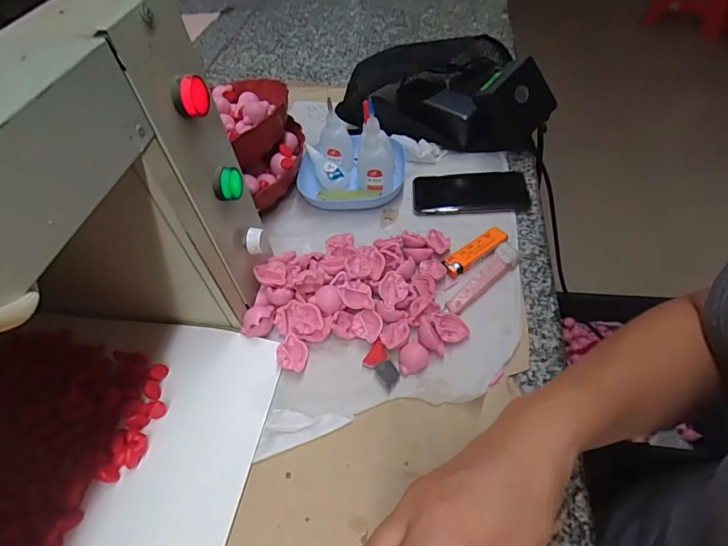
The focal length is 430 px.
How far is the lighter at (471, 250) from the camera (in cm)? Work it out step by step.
Opposite edges: (447, 274), (505, 232)
Physical size ≈ 7.7 cm
Size in the image = √((505 - 447)² + (274 - 232)²) = 72 px
Depth = focal length × physical size / size in the image = 430 × 7.7 / 72 = 46.0 cm
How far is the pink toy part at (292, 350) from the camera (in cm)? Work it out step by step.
Opposite edges: (292, 332), (292, 371)
Physical size ≈ 3.6 cm
Size in the image = 371 - 332 = 39 px
Depth = focal length × physical size / size in the image = 430 × 3.6 / 39 = 39.7 cm
